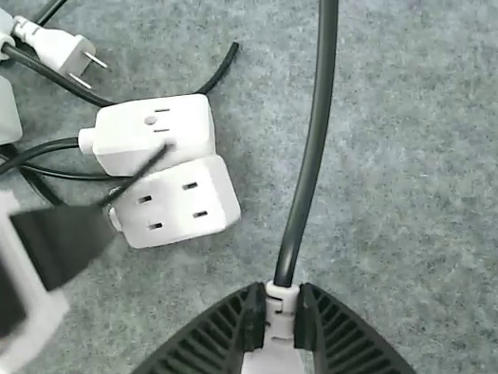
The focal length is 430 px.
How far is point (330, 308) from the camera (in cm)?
11.8
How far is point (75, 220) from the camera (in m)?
0.136
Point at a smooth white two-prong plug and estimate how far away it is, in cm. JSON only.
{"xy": [61, 51], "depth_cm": 20.2}
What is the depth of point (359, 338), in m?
0.107
